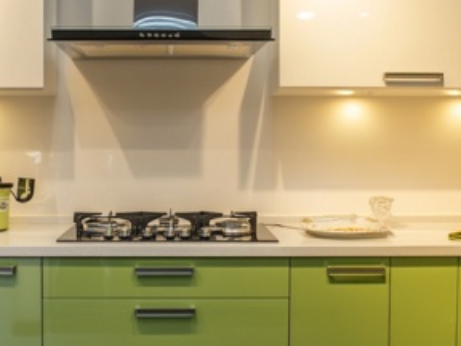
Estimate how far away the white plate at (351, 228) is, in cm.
243.9
